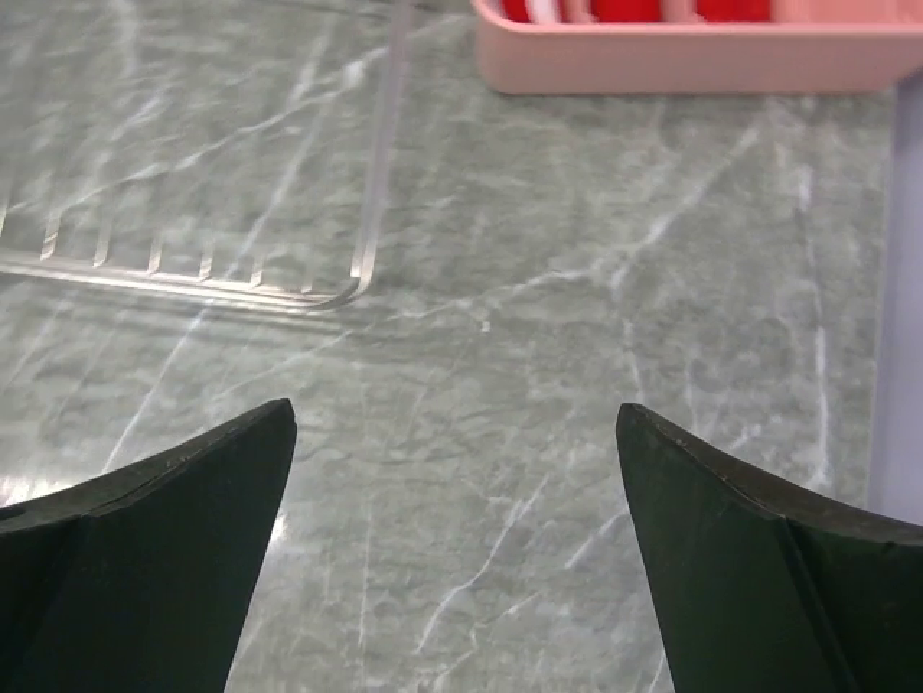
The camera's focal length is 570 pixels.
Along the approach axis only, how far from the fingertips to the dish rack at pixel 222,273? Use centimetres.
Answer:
Approximately 17.5 cm
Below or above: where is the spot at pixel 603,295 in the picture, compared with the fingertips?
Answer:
Above
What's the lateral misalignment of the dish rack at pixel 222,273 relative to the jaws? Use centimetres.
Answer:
Left by 15.1 cm
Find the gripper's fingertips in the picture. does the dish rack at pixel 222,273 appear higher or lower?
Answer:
Higher
